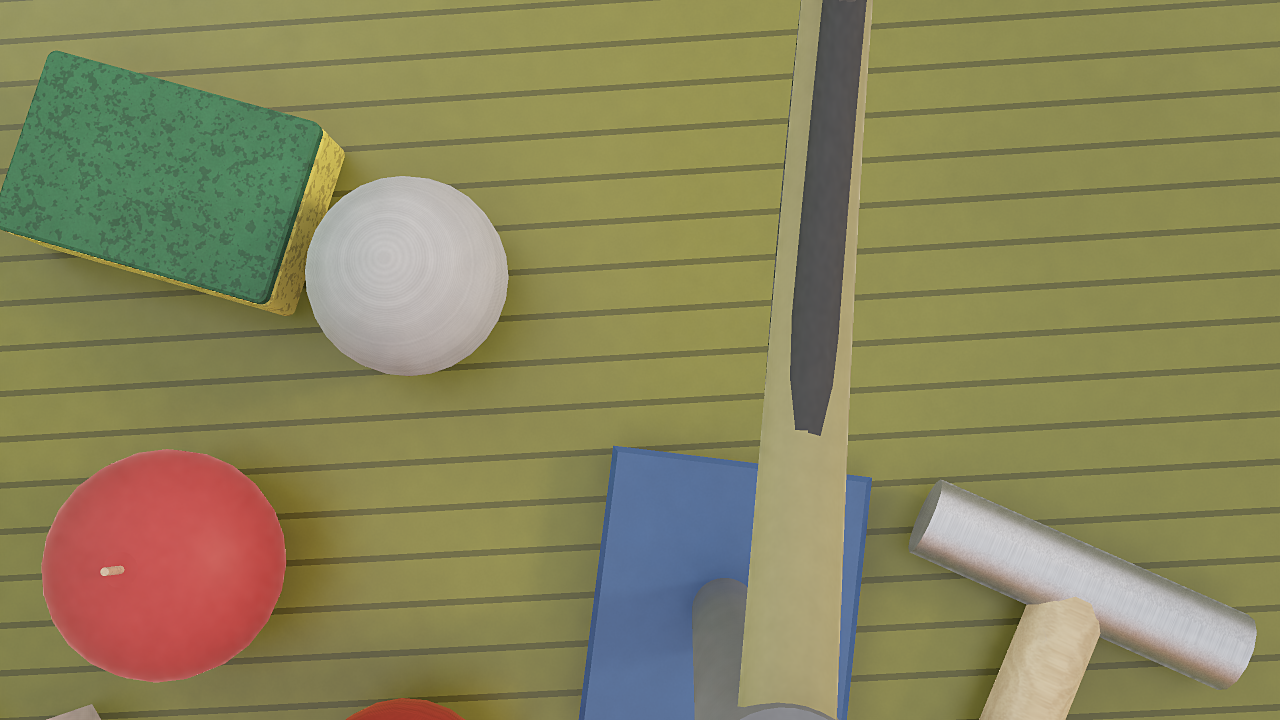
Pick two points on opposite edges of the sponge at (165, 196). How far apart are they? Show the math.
True size ≈ 6.6 cm
Edges: (143, 274), (196, 89)
Apparent size = √((196 - 143)² + (274 - 89)²) = 192 px
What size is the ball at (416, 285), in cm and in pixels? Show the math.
True size ≈ 6.4 cm
Edges: (335, 204), (477, 346)
Apparent size = √((477 - 335)² + (346 - 204)²) = 201 px
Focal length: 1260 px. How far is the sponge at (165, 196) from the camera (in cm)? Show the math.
Depth = focal length · true size / apparent size = 1260 · 6.6 / 192 = 43.3 cm
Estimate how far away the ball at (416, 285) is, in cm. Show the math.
Depth = focal length · true size / apparent size = 1260 · 6.4 / 201 = 40.1 cm
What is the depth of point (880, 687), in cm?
43.4
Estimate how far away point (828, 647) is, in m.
0.170
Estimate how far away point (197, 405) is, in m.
0.454
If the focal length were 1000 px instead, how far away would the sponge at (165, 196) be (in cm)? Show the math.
Depth = focal length · true size / apparent size = 1000 · 6.6 / 192 = 34.4 cm
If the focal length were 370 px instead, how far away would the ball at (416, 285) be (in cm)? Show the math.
Depth = focal length · true size / apparent size = 370 · 6.4 / 201 = 11.8 cm
